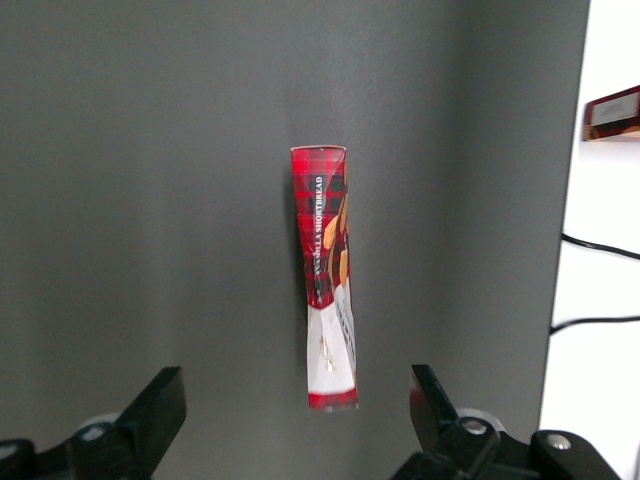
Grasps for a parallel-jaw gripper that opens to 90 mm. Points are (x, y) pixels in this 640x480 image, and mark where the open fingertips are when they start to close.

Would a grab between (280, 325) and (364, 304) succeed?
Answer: Yes

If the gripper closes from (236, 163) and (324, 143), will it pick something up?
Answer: No

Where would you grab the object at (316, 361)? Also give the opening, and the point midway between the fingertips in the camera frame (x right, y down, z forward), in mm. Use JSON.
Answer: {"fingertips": [[293, 282], [348, 278]], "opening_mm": 45, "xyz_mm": [-2, 29, 321]}

